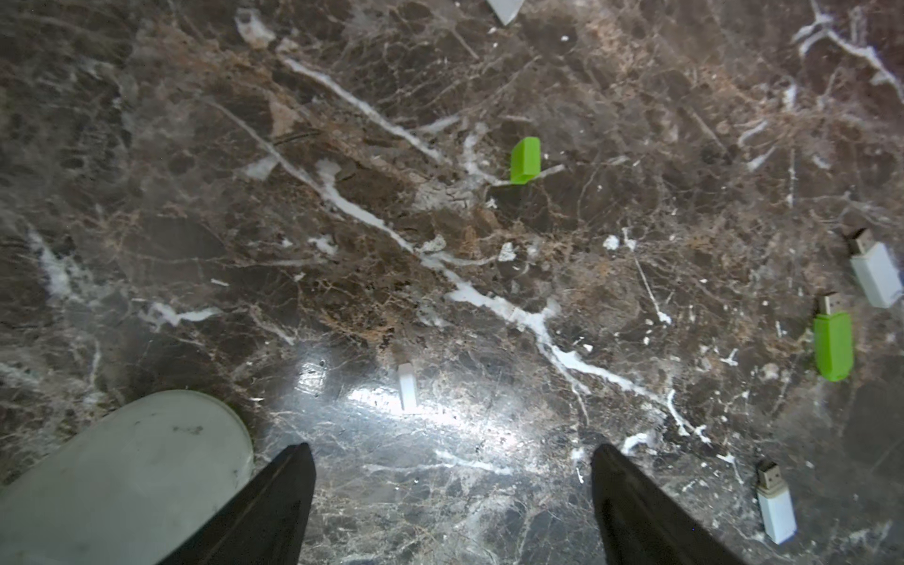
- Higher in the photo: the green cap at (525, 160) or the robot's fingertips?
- In the photo, the green cap at (525, 160) appears higher than the robot's fingertips.
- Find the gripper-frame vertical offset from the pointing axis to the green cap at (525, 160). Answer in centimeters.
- It's 6.9 centimeters up in the gripper's frame.
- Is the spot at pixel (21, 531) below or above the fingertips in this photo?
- The spot at pixel (21, 531) appears below the fingertips in the photo.
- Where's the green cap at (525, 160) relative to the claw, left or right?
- My answer: right.
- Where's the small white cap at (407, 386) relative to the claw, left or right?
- My answer: left.
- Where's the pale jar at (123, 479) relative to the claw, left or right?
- My answer: left.
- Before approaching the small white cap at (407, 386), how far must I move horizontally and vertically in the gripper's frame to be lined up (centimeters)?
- Shift 2.1 centimeters left and 3.1 centimeters down.
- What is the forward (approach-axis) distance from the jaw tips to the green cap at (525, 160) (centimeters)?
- Approximately 9.5 centimeters.
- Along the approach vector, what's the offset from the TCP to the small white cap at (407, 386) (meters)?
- 0.062 meters in the pointing direction.
